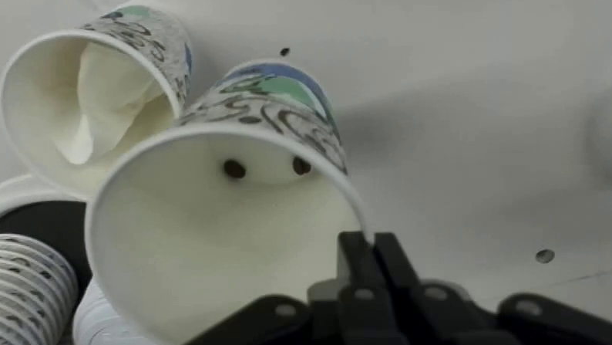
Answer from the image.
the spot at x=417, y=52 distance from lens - 37.0 centimeters
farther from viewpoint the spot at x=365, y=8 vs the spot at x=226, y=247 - the spot at x=365, y=8
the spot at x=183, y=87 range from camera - 30.2 centimeters
